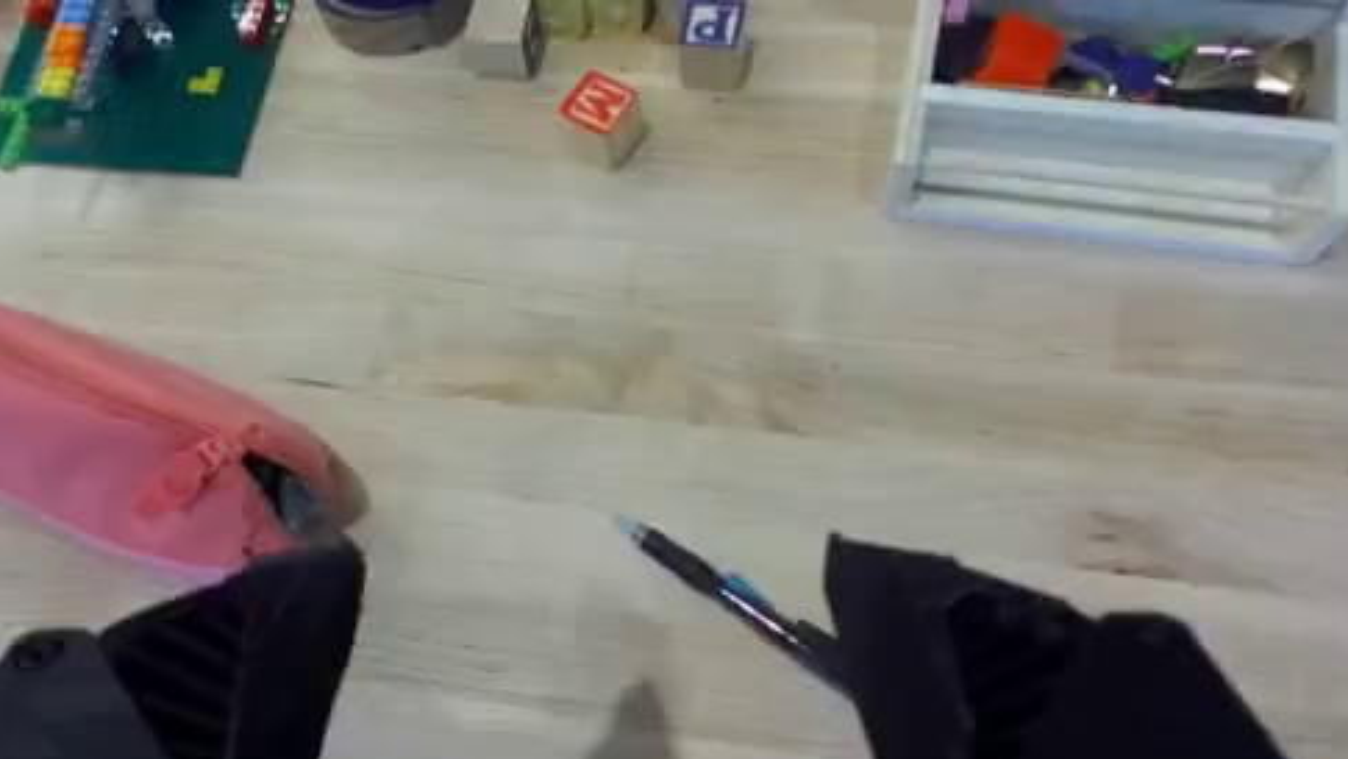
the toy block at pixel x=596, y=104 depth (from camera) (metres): 0.484
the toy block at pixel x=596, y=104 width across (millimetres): 41
